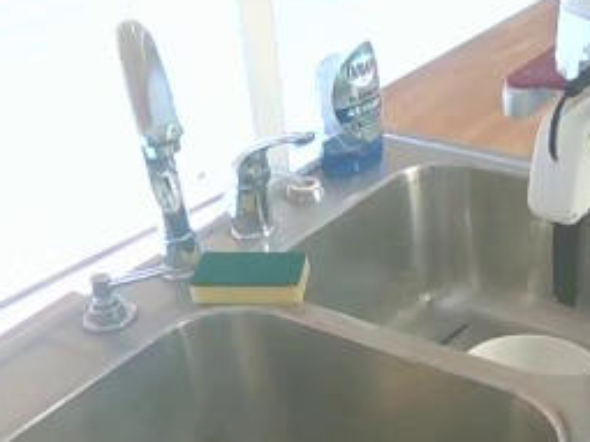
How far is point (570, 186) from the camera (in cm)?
60.9
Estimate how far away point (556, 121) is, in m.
0.59
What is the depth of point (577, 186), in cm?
61.2
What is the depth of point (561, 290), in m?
0.72
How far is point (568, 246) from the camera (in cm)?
68.5
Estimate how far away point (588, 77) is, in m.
0.61
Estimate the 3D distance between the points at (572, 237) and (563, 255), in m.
0.02
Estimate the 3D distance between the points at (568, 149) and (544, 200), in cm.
4.0
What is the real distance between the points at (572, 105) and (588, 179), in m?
0.06
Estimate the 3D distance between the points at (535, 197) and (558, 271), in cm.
9.8
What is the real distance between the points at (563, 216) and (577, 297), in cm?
10.7
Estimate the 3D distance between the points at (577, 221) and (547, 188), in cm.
5.4
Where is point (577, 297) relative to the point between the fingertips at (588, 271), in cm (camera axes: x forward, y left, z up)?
-4.1, 1.7, -2.2
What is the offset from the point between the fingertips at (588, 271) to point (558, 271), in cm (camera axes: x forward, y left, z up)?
-4.8, 3.2, -0.2
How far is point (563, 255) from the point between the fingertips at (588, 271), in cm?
6.9
